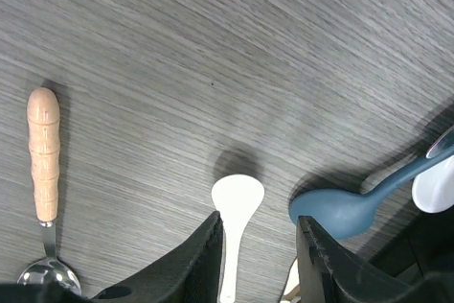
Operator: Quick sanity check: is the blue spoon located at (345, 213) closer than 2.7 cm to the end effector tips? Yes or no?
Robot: no
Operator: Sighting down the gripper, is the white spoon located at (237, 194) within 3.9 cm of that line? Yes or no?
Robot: yes
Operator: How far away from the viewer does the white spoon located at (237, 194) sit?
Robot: 17.4 cm
